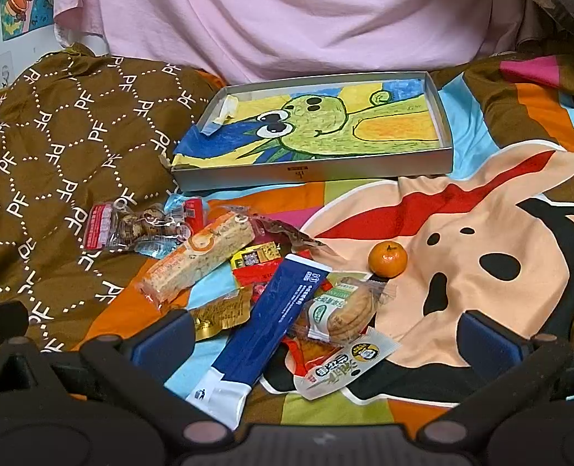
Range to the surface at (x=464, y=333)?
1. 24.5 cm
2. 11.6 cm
2.
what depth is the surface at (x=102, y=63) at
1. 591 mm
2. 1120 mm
1.
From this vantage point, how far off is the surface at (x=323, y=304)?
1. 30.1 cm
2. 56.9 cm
1.
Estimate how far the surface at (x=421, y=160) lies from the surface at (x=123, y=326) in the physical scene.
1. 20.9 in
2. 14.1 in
2.
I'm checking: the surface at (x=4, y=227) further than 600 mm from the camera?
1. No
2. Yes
1.
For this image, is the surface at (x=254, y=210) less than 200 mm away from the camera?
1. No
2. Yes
1.
